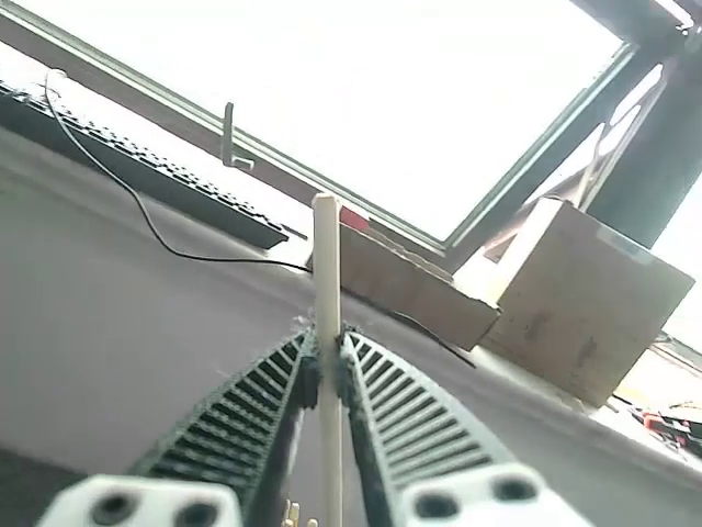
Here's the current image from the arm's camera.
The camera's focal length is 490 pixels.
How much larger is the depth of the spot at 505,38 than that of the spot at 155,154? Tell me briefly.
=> The spot at 505,38 sits 0.238 meters further back.
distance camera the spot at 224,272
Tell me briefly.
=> 0.451 meters.
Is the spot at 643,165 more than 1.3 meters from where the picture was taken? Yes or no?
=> No.
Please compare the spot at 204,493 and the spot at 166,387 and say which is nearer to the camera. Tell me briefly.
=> The spot at 204,493 is nearer.
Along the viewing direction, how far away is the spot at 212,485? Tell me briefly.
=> Close to 0.080 meters.
